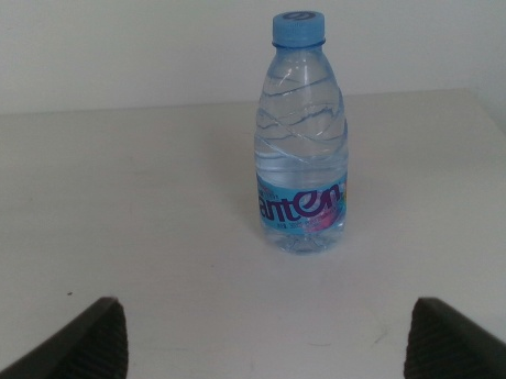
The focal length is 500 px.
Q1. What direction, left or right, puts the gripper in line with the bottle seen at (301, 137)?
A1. Pretty sure it's right.

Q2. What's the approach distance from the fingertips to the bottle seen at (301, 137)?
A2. 20.7 centimetres more.

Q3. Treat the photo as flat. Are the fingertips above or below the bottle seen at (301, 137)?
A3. In the photo, the fingertips are below the bottle seen at (301, 137).

